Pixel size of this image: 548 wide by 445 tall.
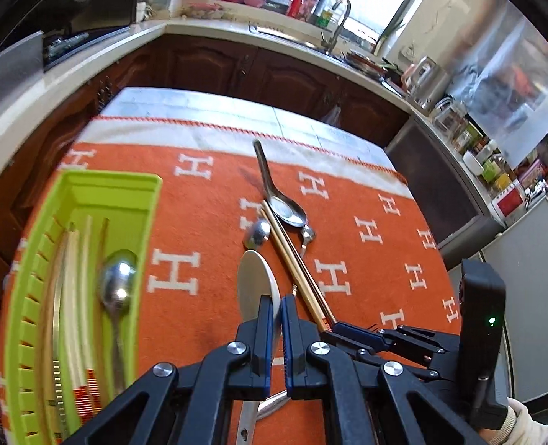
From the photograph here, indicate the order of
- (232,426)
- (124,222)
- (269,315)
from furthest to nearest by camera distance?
(124,222), (232,426), (269,315)

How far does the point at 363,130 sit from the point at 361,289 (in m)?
0.956

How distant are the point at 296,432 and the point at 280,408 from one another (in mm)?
31

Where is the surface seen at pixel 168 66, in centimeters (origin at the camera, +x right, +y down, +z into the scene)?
(-38.2, -58.7, 66.7)

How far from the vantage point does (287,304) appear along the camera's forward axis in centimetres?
11.0

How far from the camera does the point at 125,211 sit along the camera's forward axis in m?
0.214

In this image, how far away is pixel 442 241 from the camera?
697 mm

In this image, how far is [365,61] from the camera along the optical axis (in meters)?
0.881

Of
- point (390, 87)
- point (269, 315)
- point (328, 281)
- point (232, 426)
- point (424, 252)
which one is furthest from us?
point (390, 87)

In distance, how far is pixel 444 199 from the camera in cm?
71.5

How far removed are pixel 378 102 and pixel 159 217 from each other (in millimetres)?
1019

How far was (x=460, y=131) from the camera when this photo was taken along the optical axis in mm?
789

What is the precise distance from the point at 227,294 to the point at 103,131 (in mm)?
309

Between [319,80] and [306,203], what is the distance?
734 millimetres

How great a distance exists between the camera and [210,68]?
27.95 inches

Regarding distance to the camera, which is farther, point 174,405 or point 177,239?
point 177,239

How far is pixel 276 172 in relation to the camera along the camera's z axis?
0.339 m

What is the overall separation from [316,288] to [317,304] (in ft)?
0.061

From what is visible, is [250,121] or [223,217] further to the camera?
[250,121]

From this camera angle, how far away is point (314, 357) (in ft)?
0.234

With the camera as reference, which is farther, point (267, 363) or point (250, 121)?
point (250, 121)

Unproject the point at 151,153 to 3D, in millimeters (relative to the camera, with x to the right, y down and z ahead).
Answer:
(-164, -97, 278)

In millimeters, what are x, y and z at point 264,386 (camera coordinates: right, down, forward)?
(-3, 52, 62)
